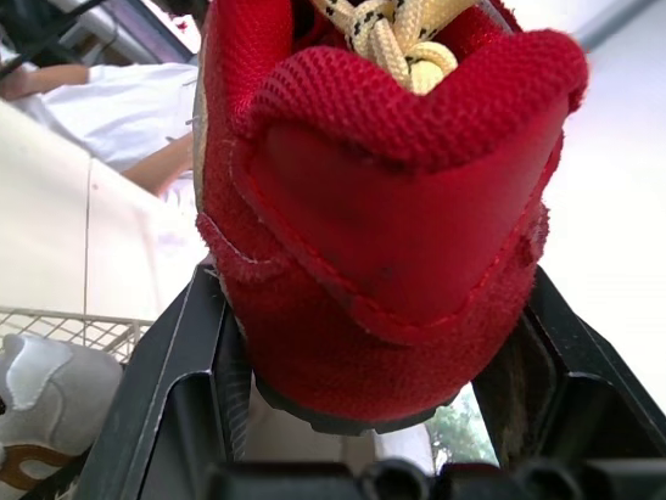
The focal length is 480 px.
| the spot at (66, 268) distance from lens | 49.2 cm |
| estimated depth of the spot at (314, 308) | 6.0 cm |
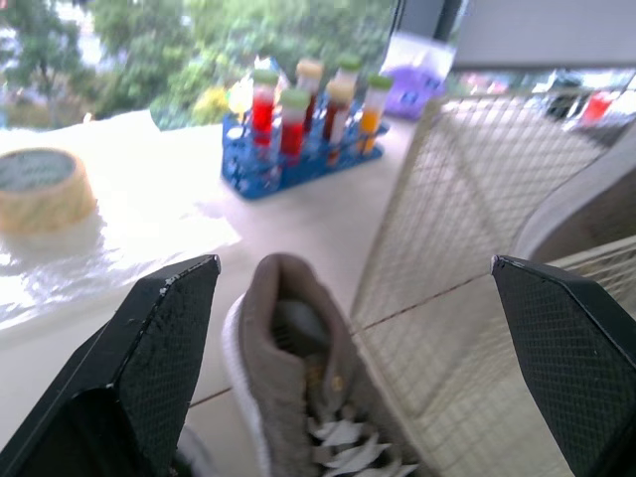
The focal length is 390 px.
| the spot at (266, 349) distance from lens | 21.8 cm |
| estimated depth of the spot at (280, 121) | 45.2 cm |
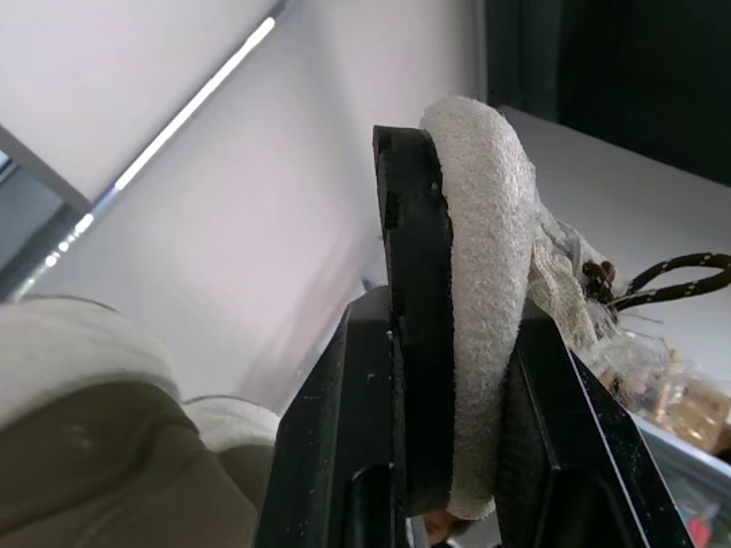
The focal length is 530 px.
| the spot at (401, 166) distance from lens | 8.6 cm |
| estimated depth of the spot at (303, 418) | 6.6 cm |
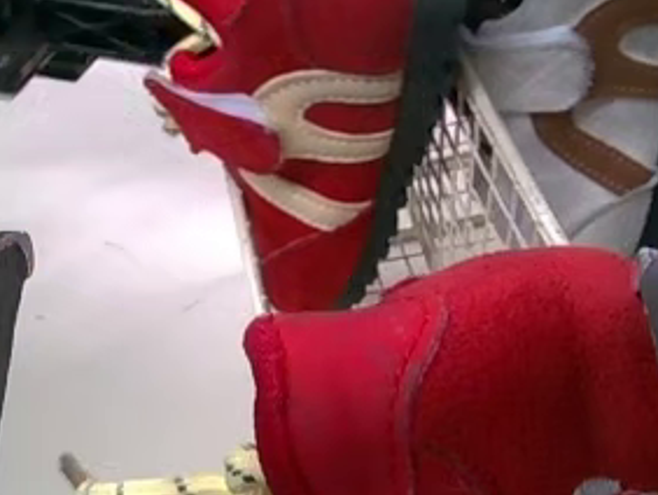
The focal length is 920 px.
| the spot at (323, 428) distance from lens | 11.5 cm |
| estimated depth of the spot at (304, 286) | 26.7 cm |
